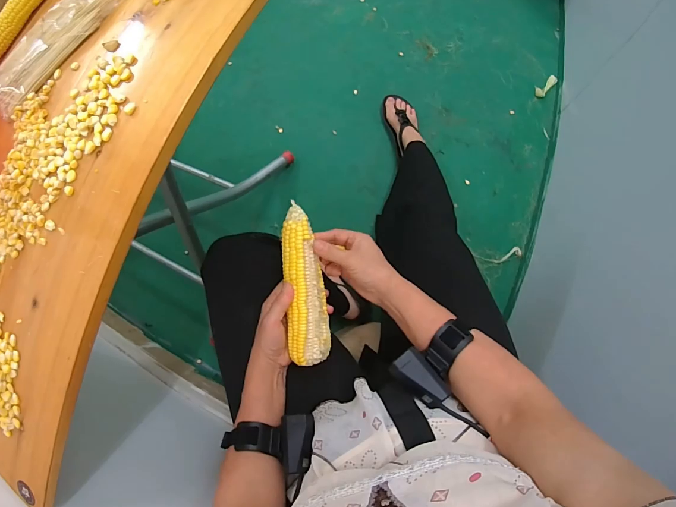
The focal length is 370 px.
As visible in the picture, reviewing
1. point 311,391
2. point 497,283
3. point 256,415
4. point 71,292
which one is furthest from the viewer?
point 497,283

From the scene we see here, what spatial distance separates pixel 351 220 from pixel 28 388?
84.9cm

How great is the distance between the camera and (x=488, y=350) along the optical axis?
357 millimetres

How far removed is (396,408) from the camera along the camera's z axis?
1.195 ft

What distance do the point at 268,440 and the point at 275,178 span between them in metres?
0.78

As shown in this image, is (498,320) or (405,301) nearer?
(405,301)

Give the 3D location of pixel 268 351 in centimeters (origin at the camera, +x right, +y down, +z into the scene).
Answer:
(-8.2, 11.8, 42.4)

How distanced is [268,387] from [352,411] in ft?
0.34

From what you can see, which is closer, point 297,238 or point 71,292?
point 71,292

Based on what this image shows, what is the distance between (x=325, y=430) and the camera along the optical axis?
0.37 m

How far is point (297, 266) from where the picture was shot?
0.43 m

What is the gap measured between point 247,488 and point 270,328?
0.622 ft

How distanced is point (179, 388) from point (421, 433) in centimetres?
68.3

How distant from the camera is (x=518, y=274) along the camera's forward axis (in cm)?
94.8

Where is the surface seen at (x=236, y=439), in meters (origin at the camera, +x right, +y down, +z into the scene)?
(-0.109, 0.212, 0.366)

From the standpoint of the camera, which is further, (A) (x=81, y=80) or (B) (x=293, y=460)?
(B) (x=293, y=460)

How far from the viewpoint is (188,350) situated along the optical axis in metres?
0.96

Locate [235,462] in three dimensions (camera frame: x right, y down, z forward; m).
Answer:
(-0.107, 0.232, 0.346)

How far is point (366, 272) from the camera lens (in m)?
0.43

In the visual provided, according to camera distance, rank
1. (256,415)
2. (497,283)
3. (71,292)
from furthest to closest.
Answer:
(497,283) → (256,415) → (71,292)

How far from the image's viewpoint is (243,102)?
1023 mm

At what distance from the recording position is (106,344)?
0.76 metres

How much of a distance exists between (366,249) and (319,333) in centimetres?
11.8
